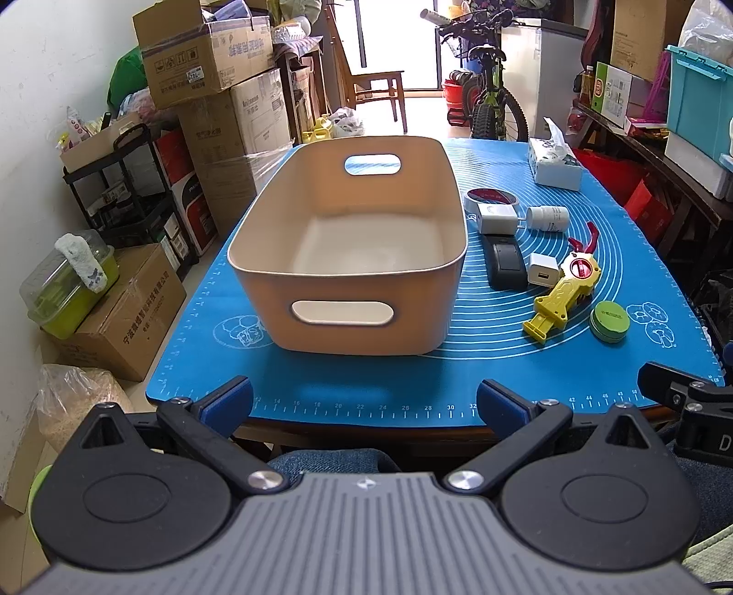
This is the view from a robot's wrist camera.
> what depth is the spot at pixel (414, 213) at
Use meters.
0.494 m
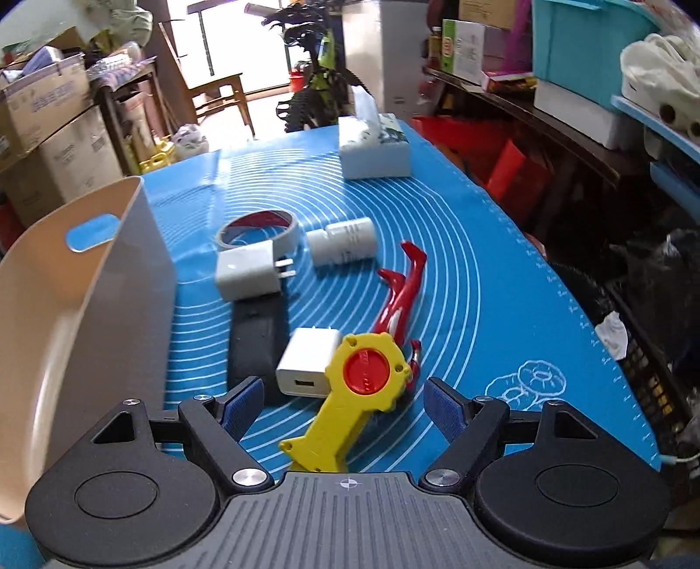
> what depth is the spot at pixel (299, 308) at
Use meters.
0.275 m
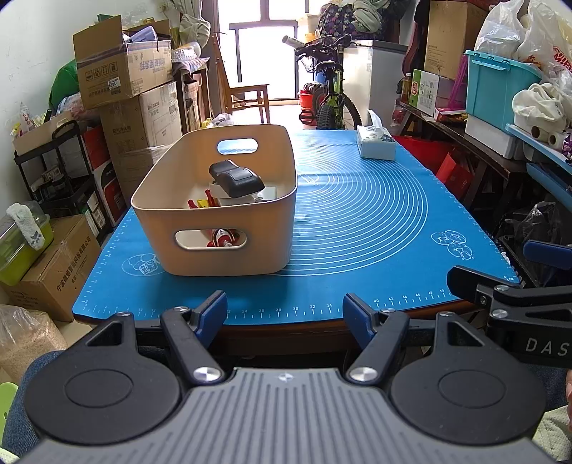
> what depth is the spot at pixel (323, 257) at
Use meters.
0.367 m
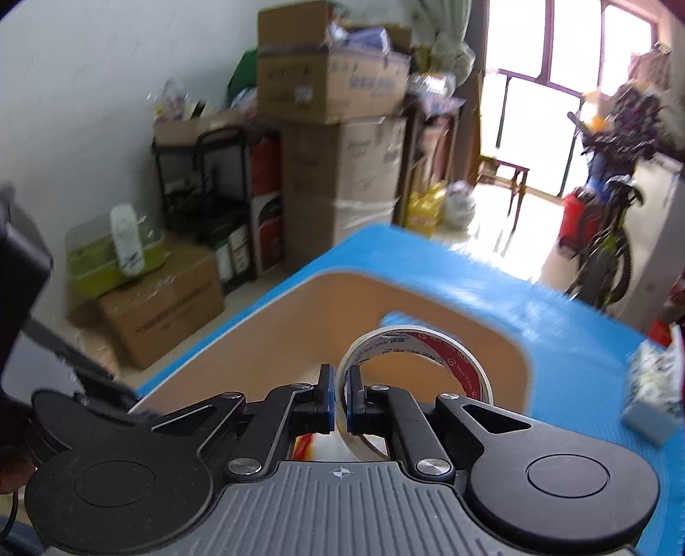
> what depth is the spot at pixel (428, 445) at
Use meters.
0.065 m
